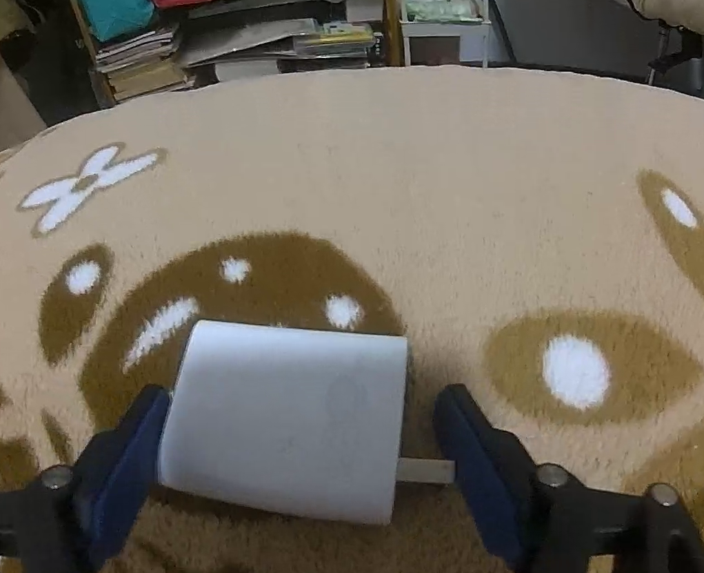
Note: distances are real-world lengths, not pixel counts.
- How far from pixel x=289, y=386 is pixel x=465, y=200?
- 12.1 cm
- What's the depth to pixel x=232, y=63?
- 82.5 cm
- Need depth of pixel x=289, y=386 from the camera.
- 10.6 cm
